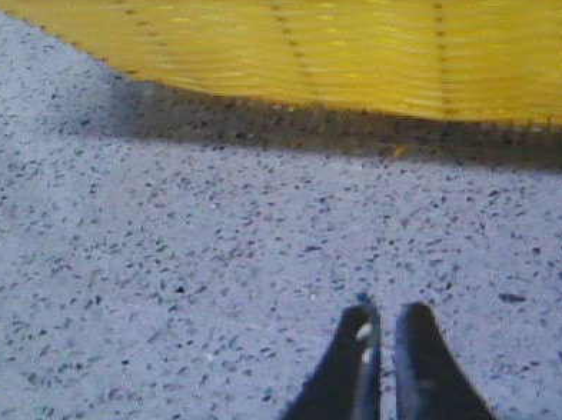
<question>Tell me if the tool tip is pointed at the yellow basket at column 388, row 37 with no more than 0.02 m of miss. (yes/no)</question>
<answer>no</answer>
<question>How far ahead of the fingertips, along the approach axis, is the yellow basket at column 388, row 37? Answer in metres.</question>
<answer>0.097</answer>
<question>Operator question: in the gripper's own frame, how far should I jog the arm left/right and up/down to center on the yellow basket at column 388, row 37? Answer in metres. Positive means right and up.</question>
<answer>[0.003, 0.036]</answer>
